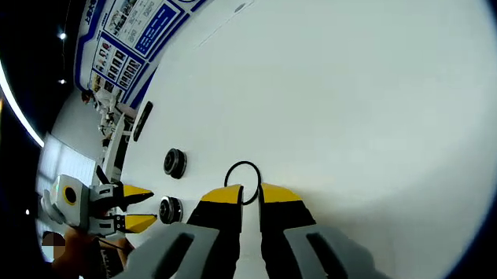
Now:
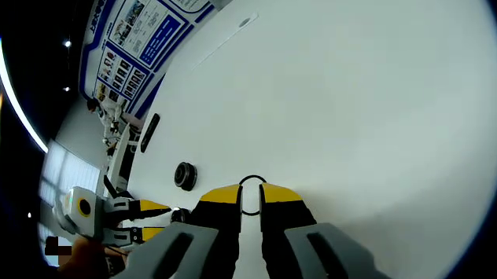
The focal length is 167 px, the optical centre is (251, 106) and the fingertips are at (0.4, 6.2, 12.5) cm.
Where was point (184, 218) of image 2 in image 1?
[173, 207]
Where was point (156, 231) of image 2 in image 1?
[141, 219]
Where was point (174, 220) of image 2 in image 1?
[163, 210]
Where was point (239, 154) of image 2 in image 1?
[230, 139]
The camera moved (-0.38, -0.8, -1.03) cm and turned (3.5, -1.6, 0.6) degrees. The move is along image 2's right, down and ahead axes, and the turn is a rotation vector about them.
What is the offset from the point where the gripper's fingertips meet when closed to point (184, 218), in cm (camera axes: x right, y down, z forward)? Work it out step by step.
Match in image 1: (173, 207)
Lens distortion: too large to triangulate
Depth: about 17.1 cm
Right of the camera: about -8.8 cm
Down from the camera: about 14.8 cm
Offset = (right, down, depth) - fingertips = (-8.8, 14.8, 17.1) - (0.4, 6.2, 12.5) = (-9.2, 8.6, 4.6) cm
Between the fingers? no
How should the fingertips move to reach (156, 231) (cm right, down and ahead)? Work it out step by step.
Match in image 1: (141, 219)
Lens distortion: noticeable, but triangulation still works here
Corrected for the turn = (141, 219) rotated by (-3.5, 1.6, -0.6) degrees = (144, 233)
Disparity in x = 144 - 156 = -12 px
Pixels from centre = 144 - 251 = -107 px
Depth = (focal length * move right - pixels from centre * move ahead) / disparity = (167 * (-0.38) - (-107) * (-1.03)) / (-12) = (-63.46 - 110.21) / (-12) = -173.67 / (-12) = 14.5 cm
Right of the camera: about -12.3 cm
Down from the camera: about 16.4 cm
Offset = (right, down, depth) - fingertips = (-12.3, 16.4, 14.5) - (0.4, 6.2, 12.5) = (-12.7, 10.2, 2.0) cm
Between the fingers? no
